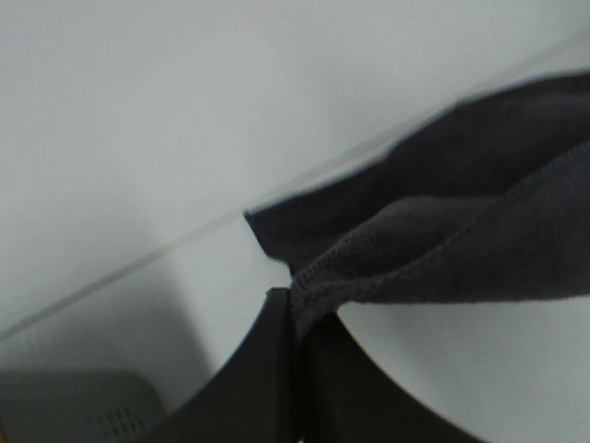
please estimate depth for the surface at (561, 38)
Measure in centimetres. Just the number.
39.5

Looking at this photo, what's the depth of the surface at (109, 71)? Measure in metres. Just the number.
0.509

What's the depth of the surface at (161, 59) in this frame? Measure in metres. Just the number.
0.497

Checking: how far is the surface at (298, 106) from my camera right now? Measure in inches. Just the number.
17.1

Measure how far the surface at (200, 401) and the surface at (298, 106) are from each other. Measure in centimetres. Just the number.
38.4

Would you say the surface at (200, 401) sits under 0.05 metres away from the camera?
no

